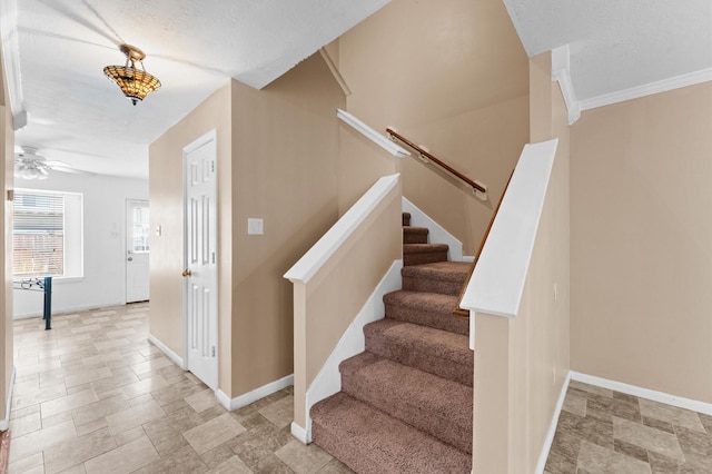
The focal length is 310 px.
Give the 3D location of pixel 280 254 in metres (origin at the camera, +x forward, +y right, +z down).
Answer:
(2.69, -0.66, 0.15)

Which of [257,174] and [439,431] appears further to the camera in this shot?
[257,174]

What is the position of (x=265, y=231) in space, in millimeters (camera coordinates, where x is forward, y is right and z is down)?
(2564, -754, -42)

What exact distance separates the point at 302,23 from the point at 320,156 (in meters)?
1.29

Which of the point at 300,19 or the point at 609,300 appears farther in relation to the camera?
the point at 609,300

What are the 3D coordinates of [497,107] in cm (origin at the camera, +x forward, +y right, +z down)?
(336, 154, -141)

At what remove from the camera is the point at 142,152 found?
4.28 meters

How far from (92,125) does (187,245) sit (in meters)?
1.68

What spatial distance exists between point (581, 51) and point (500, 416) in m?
2.27

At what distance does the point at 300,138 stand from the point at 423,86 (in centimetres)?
210

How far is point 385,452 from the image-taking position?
5.18ft

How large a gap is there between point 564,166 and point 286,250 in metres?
2.42

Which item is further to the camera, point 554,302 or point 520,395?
point 554,302

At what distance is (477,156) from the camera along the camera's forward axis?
351cm

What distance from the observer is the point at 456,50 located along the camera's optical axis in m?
3.70

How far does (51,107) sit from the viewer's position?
2766mm

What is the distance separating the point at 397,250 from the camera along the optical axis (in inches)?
110

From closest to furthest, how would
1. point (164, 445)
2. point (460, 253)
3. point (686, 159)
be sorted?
point (164, 445), point (686, 159), point (460, 253)

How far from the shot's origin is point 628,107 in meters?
2.61

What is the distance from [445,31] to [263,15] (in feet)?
9.82

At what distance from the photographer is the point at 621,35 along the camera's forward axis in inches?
72.2

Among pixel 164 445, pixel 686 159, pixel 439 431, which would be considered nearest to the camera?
pixel 439 431

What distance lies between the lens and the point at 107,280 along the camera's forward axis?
5.85 meters
